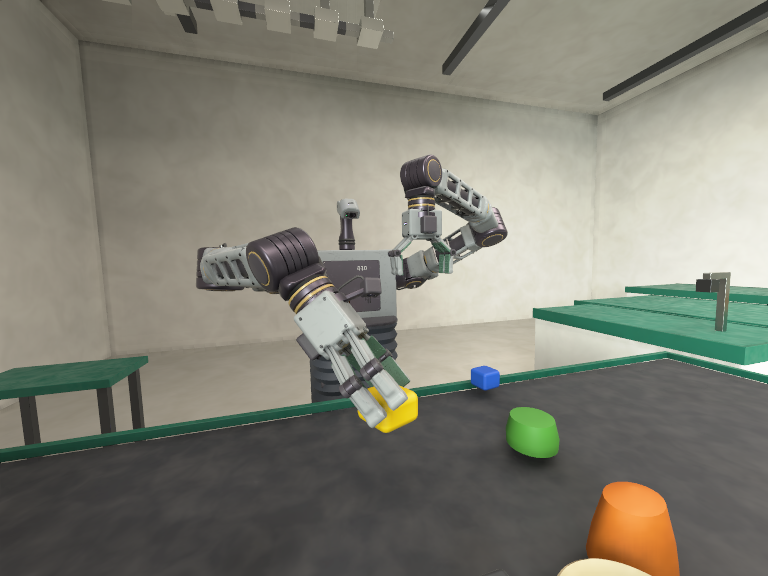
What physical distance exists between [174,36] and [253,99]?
41.72 inches

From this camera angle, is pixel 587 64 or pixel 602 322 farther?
pixel 587 64

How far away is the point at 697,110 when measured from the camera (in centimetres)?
471.5

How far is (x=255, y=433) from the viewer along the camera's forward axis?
616mm

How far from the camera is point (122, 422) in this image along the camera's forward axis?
2.385 meters

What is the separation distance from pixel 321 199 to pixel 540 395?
4657mm

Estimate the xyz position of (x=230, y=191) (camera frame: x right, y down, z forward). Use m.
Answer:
(-2.309, -1.451, 4.478)

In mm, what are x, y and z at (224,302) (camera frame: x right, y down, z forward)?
(-2448, 223, 4570)

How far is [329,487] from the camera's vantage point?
0.462m

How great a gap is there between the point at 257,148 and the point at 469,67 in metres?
3.496

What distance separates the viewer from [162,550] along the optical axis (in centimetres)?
36.6

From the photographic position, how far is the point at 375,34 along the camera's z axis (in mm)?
2166

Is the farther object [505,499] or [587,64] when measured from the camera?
[587,64]

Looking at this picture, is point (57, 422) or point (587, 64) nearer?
point (57, 422)

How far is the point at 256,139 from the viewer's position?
14.834 feet

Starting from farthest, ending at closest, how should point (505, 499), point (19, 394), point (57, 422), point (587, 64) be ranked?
point (587, 64)
point (57, 422)
point (19, 394)
point (505, 499)

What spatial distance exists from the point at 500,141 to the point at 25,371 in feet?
21.739

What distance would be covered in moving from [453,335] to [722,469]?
14.750ft

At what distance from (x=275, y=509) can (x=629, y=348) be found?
1911 mm

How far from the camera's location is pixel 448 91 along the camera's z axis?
5.246m

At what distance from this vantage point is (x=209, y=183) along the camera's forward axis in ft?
14.417

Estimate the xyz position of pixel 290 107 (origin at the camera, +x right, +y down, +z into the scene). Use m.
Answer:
(-1.450, -2.799, 4.618)

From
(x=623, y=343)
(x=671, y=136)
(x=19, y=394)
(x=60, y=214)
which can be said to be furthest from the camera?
(x=671, y=136)
